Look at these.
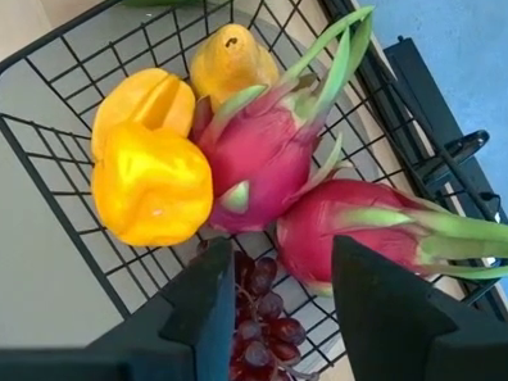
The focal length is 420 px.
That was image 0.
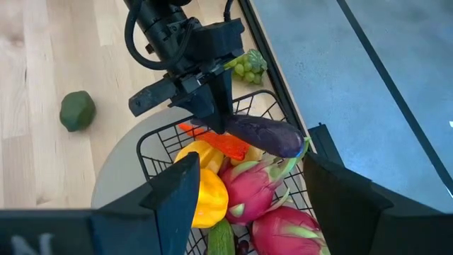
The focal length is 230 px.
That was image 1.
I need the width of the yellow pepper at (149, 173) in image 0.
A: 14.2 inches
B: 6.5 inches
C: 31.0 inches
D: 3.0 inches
D: 3.0 inches
